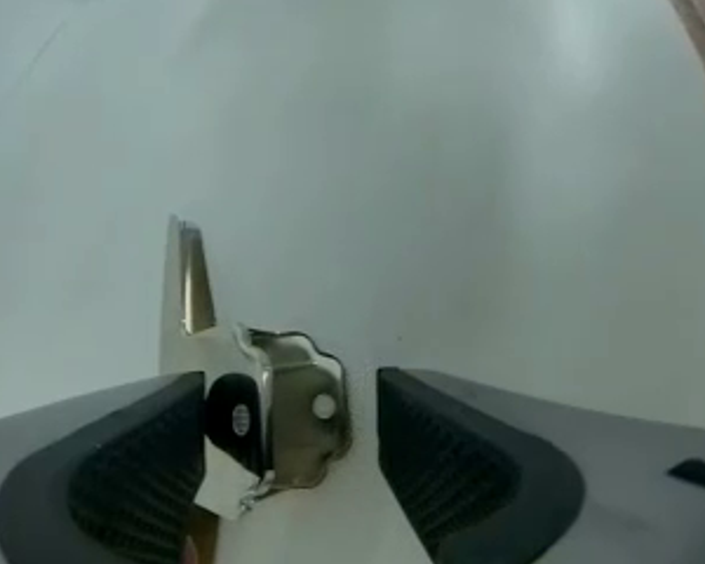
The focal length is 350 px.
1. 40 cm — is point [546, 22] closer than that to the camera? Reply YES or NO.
YES.
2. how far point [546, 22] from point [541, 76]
5.0 cm.
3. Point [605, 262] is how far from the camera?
14.7 cm.
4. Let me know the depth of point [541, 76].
16.9 cm.
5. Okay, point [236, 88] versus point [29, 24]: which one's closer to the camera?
Point [236, 88].
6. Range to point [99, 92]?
22.2 cm.
